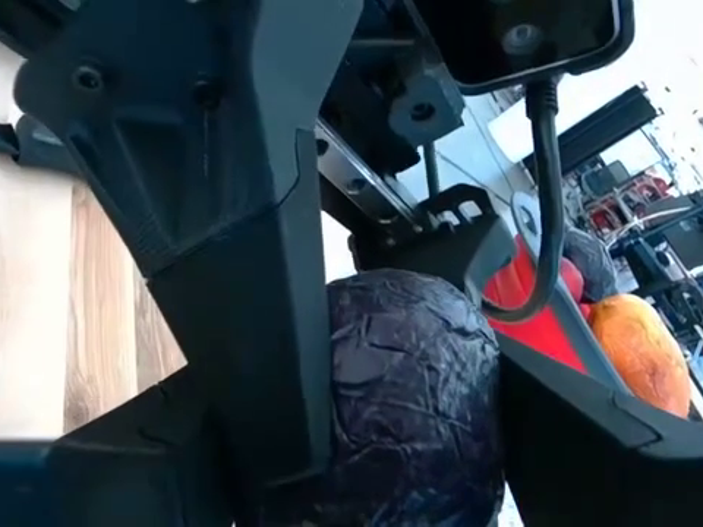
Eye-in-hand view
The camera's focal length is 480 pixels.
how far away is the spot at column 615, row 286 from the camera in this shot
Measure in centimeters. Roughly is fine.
Depth: 38 cm.

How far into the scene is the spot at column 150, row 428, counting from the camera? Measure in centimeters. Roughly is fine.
I'd estimate 6 cm.

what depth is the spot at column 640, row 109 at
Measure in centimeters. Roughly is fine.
About 428 cm.

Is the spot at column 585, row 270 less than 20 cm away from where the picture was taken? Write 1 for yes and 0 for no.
0

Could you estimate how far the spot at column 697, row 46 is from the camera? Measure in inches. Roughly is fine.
167 in.

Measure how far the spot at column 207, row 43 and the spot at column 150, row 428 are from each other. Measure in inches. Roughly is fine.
Estimated: 2 in.

